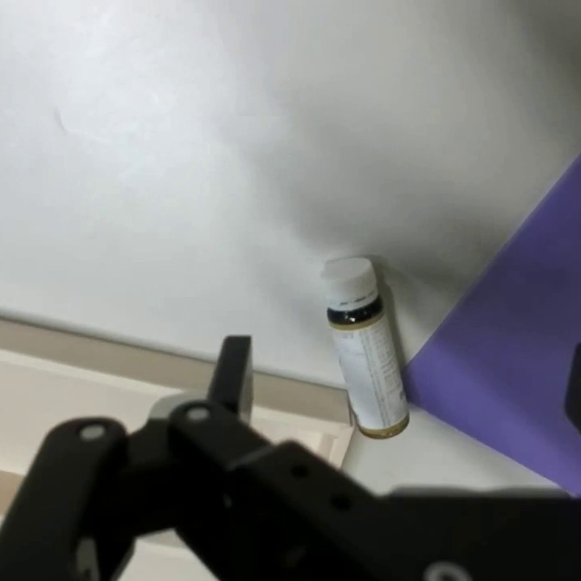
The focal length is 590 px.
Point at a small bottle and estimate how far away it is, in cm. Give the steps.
Pixel: (359, 323)
Edge pixels: (342, 259), (388, 437)
Apparent size = sqrt((388 - 342)^2 + (437 - 259)^2) = 184 px
True size: about 8.0 cm
Distance = focal length * true size / apparent size = 590 * 8.0 / 184 = 25.7 cm
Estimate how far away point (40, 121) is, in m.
0.23
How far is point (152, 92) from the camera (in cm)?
22.1
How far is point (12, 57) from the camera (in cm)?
21.6
